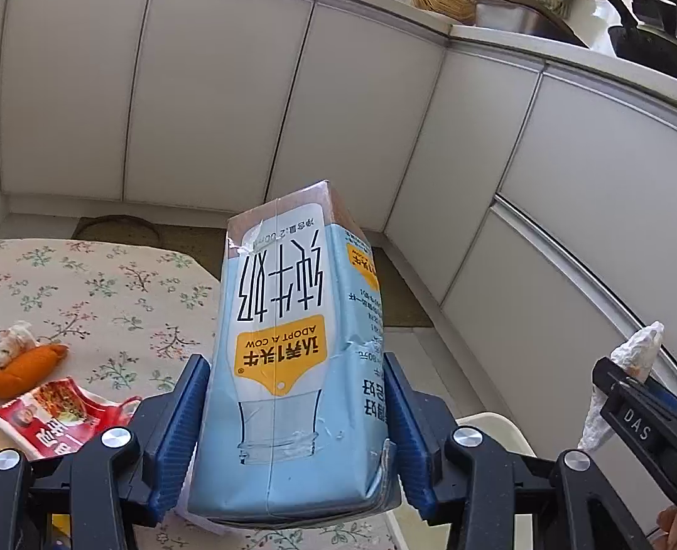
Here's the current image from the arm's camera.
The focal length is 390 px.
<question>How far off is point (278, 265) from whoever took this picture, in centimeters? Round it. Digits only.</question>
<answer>12</answer>
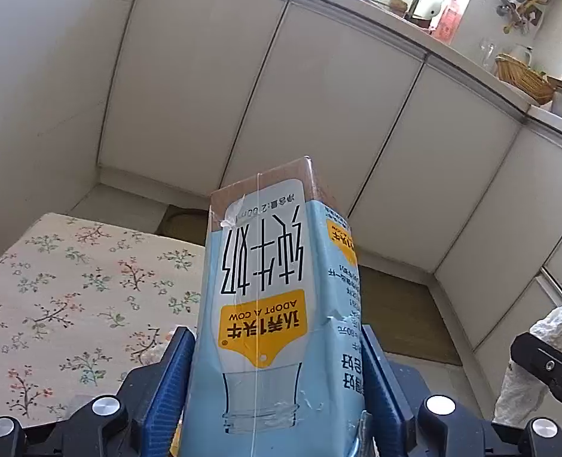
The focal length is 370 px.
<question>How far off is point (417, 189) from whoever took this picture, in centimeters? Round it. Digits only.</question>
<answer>110</answer>
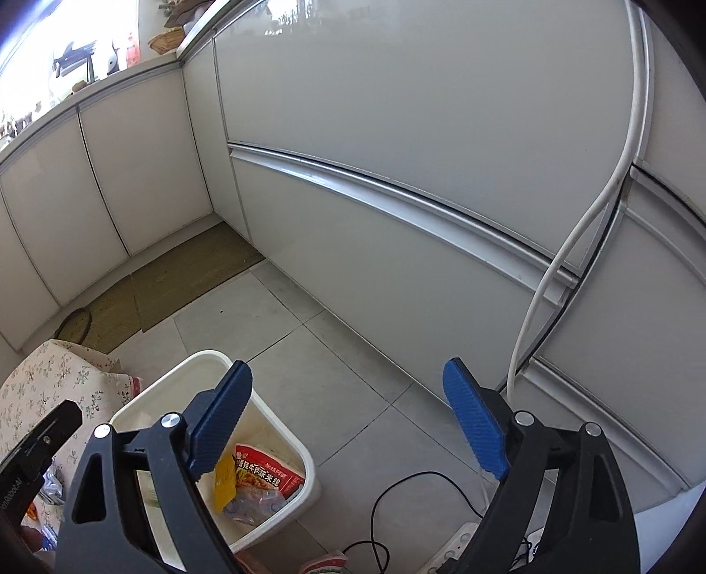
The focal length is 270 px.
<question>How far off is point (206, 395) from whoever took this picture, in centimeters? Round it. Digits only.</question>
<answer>8</answer>
